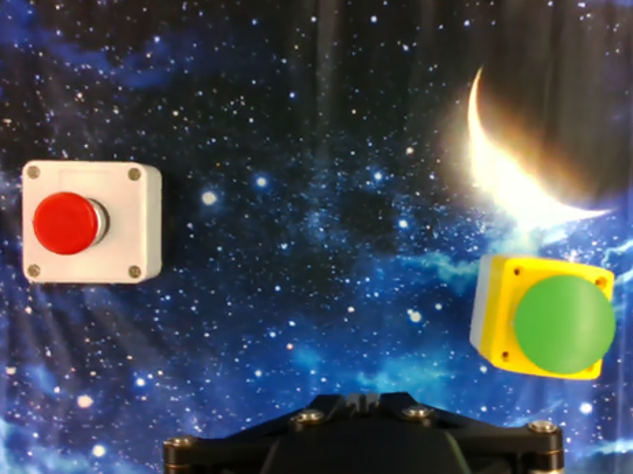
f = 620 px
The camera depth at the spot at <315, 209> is 17.4 inches.
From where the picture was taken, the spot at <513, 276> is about 14.9 inches away.
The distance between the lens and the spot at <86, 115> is 17.4 inches.
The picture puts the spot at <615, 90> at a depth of 17.1 inches.
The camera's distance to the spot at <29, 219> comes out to 14.9 inches.
